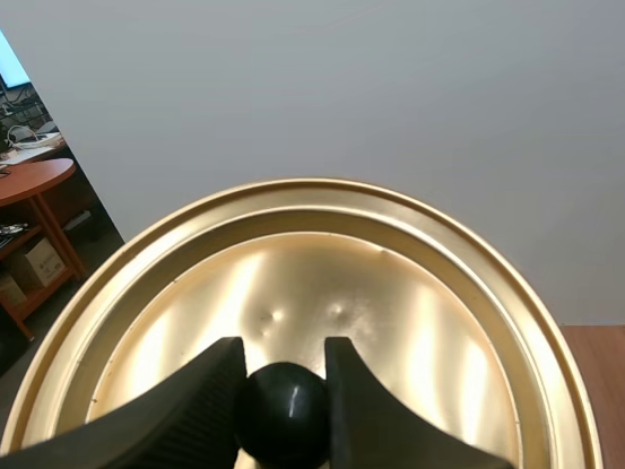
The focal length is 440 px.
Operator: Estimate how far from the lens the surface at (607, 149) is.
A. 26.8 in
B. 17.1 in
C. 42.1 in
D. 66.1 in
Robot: B
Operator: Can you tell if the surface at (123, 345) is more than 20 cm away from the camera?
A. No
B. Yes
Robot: A
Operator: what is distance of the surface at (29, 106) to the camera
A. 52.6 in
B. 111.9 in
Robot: B
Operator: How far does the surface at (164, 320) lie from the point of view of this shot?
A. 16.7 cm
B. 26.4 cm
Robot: A
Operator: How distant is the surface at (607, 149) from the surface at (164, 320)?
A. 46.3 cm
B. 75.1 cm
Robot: A
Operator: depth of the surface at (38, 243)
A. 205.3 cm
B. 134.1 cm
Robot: A
